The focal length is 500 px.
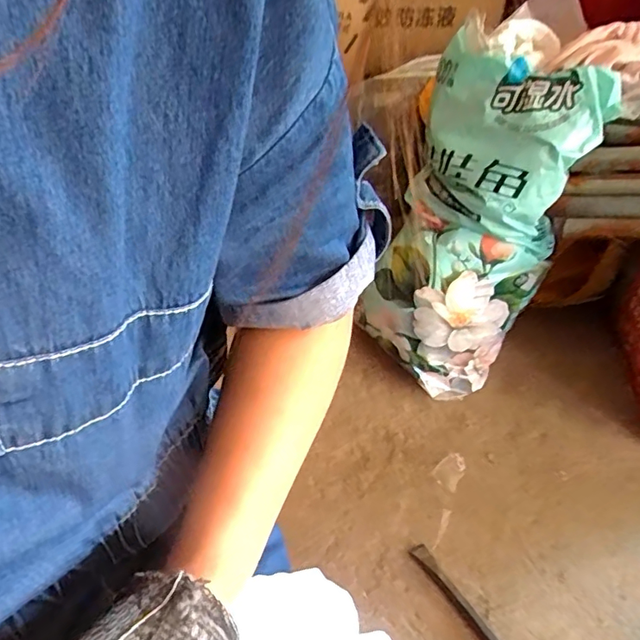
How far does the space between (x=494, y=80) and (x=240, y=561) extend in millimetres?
724

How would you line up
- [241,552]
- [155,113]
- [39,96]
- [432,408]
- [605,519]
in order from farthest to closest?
[432,408], [605,519], [241,552], [155,113], [39,96]

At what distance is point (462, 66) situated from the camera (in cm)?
76.0

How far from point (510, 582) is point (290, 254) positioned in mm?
613

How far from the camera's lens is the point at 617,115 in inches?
29.94

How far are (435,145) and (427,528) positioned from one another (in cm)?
58.9

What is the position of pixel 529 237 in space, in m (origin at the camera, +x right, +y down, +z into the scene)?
(0.326, -0.126, 0.812)

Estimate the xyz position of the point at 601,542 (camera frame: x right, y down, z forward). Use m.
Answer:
(0.396, 0.315, 0.698)

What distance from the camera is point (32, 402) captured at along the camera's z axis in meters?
0.172

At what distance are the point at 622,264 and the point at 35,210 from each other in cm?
108.4

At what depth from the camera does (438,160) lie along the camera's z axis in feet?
2.731

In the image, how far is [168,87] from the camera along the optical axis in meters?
0.168

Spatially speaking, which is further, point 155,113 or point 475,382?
point 475,382

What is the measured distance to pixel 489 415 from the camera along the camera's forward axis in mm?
880

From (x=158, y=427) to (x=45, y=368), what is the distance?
88 mm

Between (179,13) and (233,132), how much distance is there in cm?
3.6

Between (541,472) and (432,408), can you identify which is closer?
(541,472)

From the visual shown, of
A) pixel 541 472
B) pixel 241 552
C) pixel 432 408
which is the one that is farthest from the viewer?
pixel 432 408

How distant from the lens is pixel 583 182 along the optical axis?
80.5 cm

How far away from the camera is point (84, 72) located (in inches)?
5.74

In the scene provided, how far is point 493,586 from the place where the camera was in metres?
0.647

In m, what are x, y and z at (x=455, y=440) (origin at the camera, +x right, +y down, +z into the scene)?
(0.230, 0.206, 0.849)
